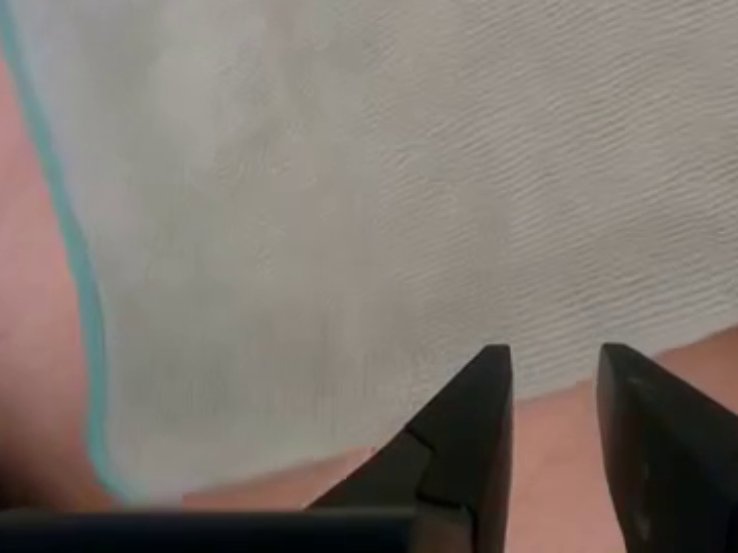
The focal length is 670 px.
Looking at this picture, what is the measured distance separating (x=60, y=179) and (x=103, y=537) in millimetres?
210

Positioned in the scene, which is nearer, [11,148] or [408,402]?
[408,402]

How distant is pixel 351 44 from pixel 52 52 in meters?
0.10

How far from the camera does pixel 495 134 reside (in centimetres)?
16.9

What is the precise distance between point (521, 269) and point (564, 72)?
0.05 meters

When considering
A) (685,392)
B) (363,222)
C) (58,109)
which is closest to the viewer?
(685,392)

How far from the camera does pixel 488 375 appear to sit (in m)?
0.09

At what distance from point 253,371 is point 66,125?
0.327 feet

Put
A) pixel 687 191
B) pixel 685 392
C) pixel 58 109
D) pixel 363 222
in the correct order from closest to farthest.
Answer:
pixel 685 392, pixel 687 191, pixel 363 222, pixel 58 109

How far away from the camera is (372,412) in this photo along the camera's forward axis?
183 millimetres

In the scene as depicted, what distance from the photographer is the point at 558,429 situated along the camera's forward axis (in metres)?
0.16

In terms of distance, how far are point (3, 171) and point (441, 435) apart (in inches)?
8.34

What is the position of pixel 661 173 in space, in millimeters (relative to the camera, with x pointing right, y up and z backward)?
(71, 25, -152)

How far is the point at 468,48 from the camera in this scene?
6.73 inches

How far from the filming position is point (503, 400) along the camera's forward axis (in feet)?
0.27

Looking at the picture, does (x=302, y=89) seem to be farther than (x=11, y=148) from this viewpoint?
No

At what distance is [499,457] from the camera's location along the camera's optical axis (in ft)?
0.24

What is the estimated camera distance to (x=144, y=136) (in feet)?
0.70

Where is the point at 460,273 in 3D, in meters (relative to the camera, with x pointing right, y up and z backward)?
(0.024, 0.001, -0.173)

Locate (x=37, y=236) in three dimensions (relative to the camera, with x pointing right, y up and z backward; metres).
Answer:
(-0.103, 0.013, -0.230)

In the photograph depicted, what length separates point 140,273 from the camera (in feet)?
0.70

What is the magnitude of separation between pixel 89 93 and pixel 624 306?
174 millimetres

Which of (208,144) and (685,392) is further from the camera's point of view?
(208,144)
